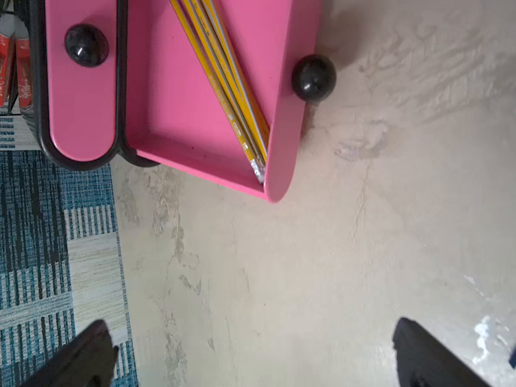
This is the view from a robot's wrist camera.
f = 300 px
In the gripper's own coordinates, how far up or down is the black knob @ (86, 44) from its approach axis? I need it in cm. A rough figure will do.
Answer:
7 centimeters up
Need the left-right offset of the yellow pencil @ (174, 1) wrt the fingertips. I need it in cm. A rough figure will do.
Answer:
8 centimeters to the left
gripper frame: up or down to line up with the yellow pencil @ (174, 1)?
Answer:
up
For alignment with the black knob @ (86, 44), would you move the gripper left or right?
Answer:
left
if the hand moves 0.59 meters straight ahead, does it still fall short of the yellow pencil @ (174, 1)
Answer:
no
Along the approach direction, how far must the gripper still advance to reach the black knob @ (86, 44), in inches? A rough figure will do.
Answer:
7 inches
